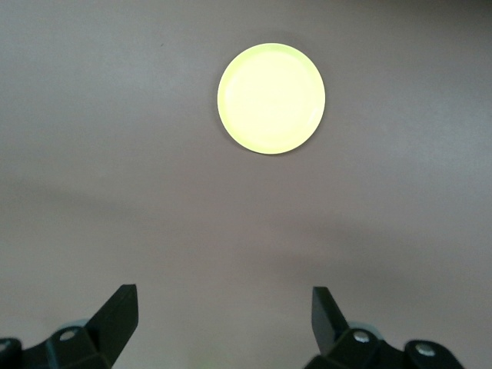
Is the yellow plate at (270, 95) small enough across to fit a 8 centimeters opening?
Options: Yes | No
No
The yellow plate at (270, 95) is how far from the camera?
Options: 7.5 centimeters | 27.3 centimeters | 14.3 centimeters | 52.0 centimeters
52.0 centimeters
